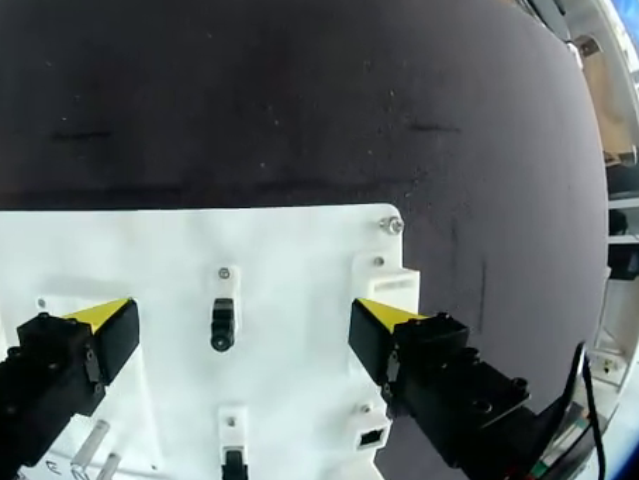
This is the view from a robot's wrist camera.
Question: Hey, which is nearer the camera, the surface at column 245, row 386 or the back plug at column 221, row 325?
Answer: The back plug at column 221, row 325

Question: Let me know how far beyond the surface at column 282, row 76 the surface at column 428, row 258 sits along the viewing direction. A rough figure will do.
Answer: 31 mm

Question: Looking at this photo, what's the depth of the surface at column 142, row 155? A rough figure will do.
Answer: 124 mm

Question: What's the depth to the surface at column 137, row 432? A rough figure will do.
Answer: 119 mm

Question: Along the viewing direction, how far away is the surface at column 420, row 237? A rough figure will do.
Answer: 170 mm

Question: Distance from the surface at column 420, row 237 to the back plug at column 221, row 325? A rough figure will do.
Answer: 119 mm

Question: The surface at column 493, row 172: less than 300 mm from camera?
Answer: Yes

Question: How far would I have to move to get from the surface at column 428, row 258 to the surface at column 137, row 432 in a straight line? A rough figure will do.
Answer: 197 mm

